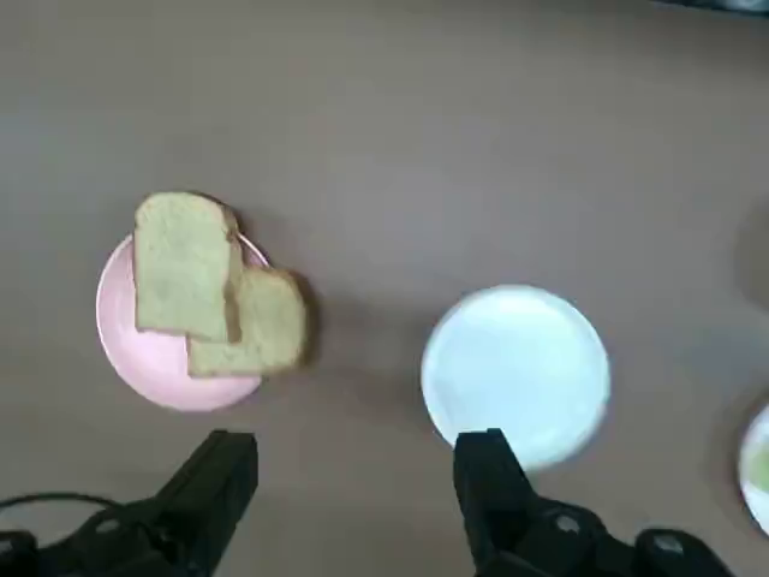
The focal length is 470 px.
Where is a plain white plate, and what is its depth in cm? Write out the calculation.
Pixel: (516, 373)
Opposite edges: (426, 343), (607, 404)
Size in the image = √((607 − 426)² + (404 − 343)²) = 191 px
True size ≈ 19.3 cm
Distance = focal length × true size ÷ size in the image = 470 × 19.3 ÷ 191 = 47.5 cm
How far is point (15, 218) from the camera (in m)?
0.506
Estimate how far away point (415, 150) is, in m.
0.475
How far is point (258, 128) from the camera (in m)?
0.483
